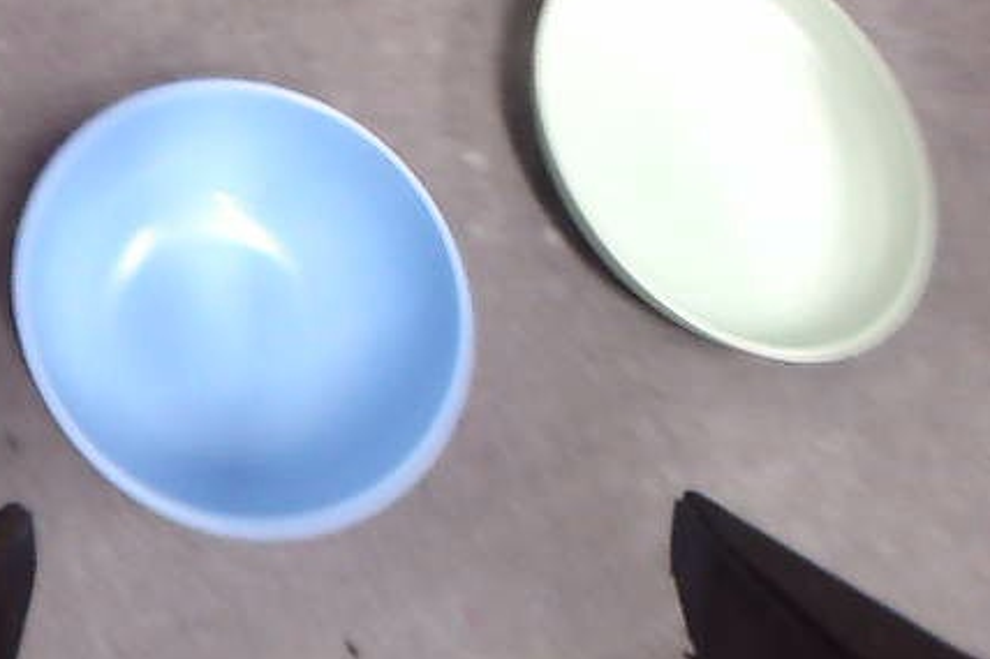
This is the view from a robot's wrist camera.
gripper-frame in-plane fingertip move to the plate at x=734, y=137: Right 16.7 centimeters / down 3.5 centimeters.
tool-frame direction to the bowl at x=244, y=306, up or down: Down.
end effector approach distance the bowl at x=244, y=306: 22.0 centimeters.
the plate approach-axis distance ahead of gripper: 35.7 centimeters.
